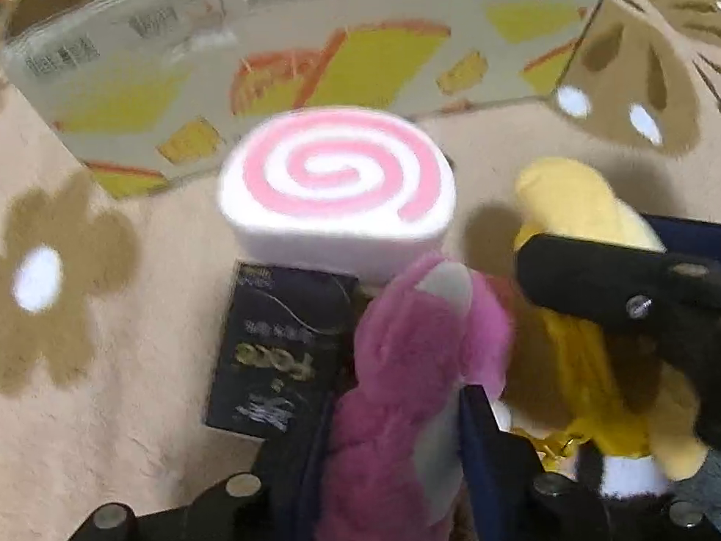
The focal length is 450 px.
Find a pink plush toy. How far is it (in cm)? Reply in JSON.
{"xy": [403, 392], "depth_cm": 10.8}
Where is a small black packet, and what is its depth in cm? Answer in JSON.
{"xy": [278, 348], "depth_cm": 15.4}
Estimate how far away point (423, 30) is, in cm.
15.8
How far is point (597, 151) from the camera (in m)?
0.223
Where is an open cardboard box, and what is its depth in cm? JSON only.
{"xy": [330, 17], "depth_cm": 13.8}
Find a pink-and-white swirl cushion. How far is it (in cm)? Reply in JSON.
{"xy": [337, 186], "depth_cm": 14.5}
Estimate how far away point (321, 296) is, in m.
0.162
